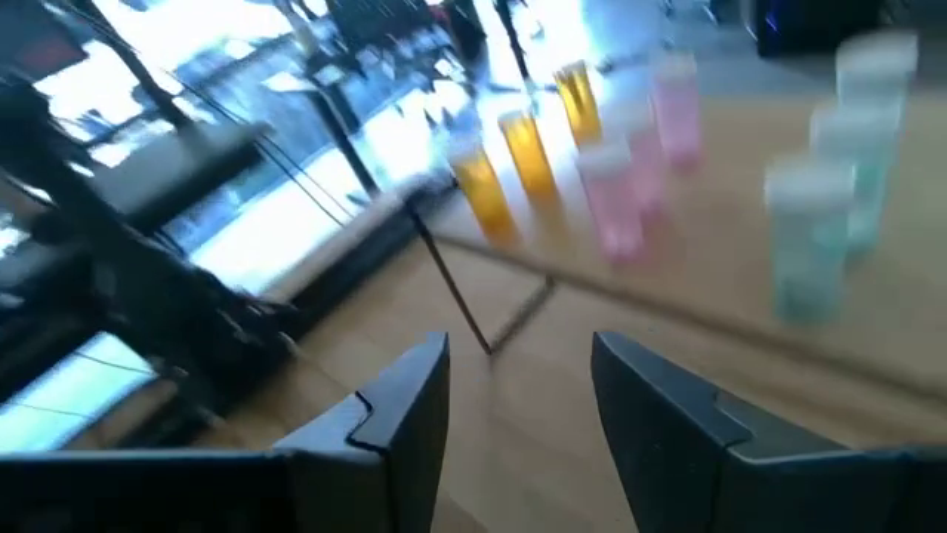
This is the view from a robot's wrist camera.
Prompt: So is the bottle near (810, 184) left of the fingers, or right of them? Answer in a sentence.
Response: Compared with the jaws, the bottle near (810, 184) is off to the right.

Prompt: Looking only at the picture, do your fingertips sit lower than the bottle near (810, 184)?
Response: Yes.

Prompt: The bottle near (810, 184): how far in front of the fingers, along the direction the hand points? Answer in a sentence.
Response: Depth-wise, along the approach, the bottle near (810, 184) lies in front of the fingers by 7.1 centimetres.

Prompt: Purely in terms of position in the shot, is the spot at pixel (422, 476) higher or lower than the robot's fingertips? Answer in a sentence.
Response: In the shot, the spot at pixel (422, 476) appears lower than the robot's fingertips.

